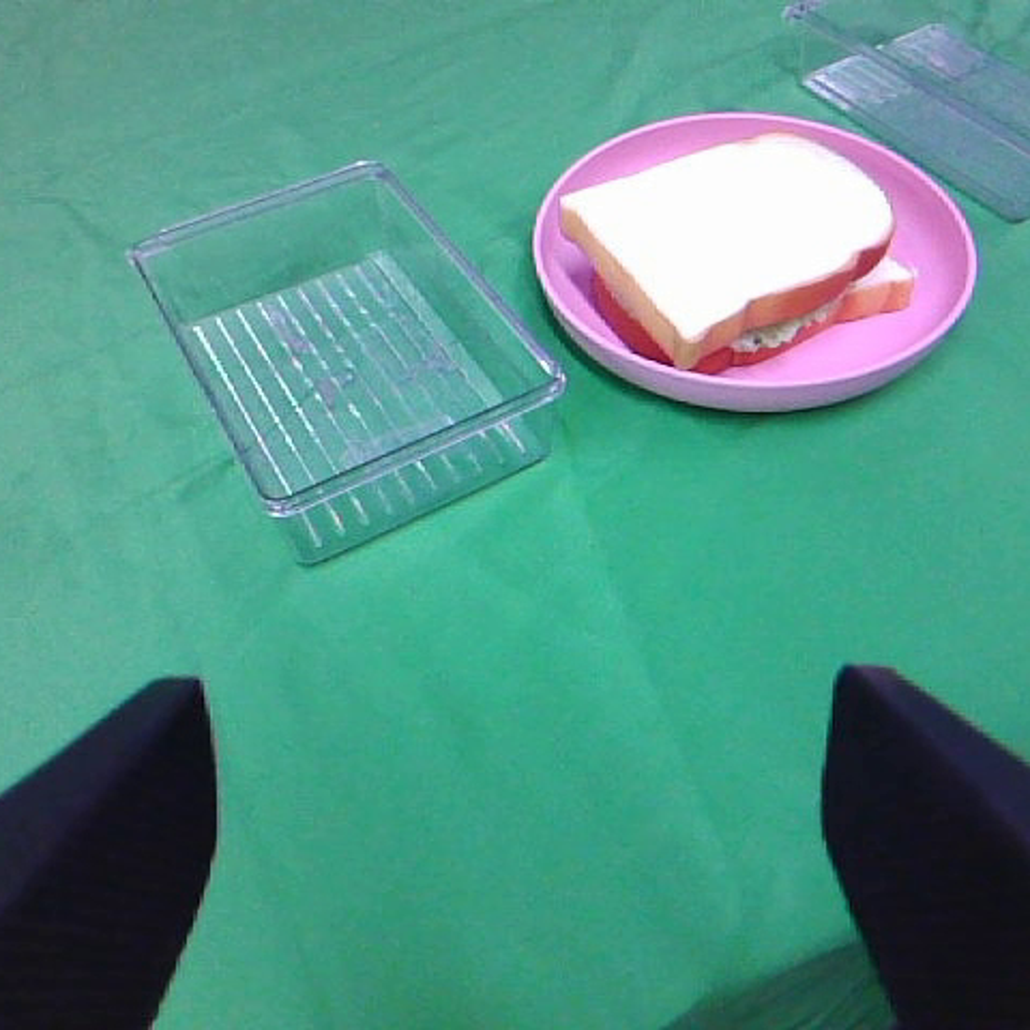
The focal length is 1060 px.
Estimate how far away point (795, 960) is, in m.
0.334
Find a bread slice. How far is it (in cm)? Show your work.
Pixel: (726, 241)
Opposite edges: (608, 290), (865, 174)
Size in pixels = √((865 − 608)² + (290 − 174)²) = 282 px
Real size ≈ 14.0 cm
Distance from the camera = focal length × real size ÷ size in pixels = 1060 × 14.0 ÷ 282 = 52.6 cm
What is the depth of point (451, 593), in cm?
42.6
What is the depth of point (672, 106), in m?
0.651
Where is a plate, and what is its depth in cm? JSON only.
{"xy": [850, 359], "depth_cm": 49.6}
